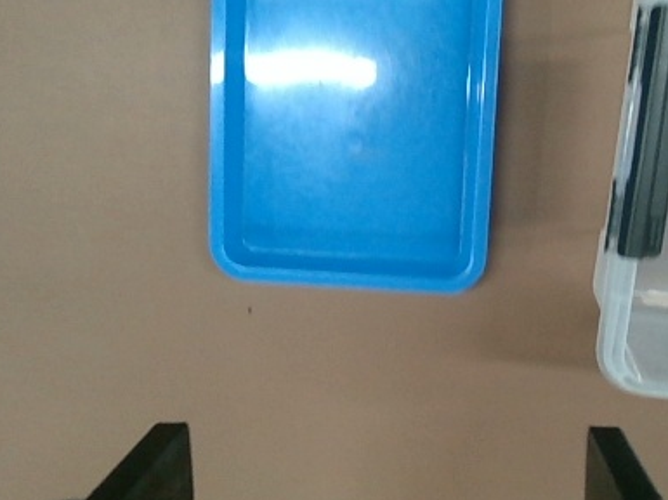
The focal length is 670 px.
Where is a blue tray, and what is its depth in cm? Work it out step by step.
Position in the image: (353, 47)
Edges: (210, 98), (493, 111)
Apparent span = √((493 - 210)² + (111 - 98)²) = 283 px
Physical span ≈ 26.2 cm
Distance = focal length · physical span / apparent span = 670 · 26.2 / 283 = 62.0 cm
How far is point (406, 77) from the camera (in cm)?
63.7
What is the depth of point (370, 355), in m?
0.675
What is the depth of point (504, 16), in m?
0.627
